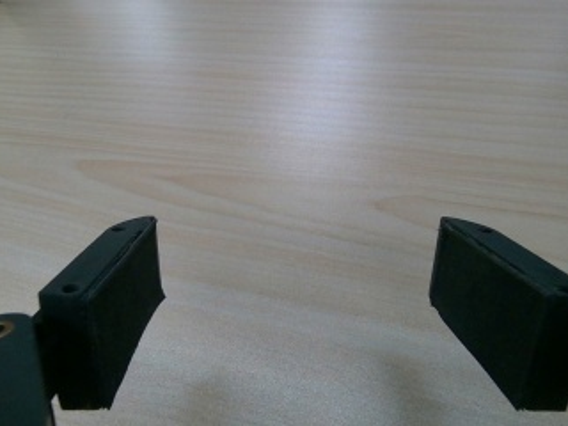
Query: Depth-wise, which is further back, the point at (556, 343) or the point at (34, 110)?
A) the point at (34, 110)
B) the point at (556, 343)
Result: A)
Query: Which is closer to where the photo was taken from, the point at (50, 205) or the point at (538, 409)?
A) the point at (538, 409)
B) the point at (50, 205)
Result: A)
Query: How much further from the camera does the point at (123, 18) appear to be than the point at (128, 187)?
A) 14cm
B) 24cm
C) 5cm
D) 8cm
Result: A)
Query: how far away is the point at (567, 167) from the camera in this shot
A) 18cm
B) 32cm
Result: A)
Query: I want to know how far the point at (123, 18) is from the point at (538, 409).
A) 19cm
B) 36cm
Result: B)
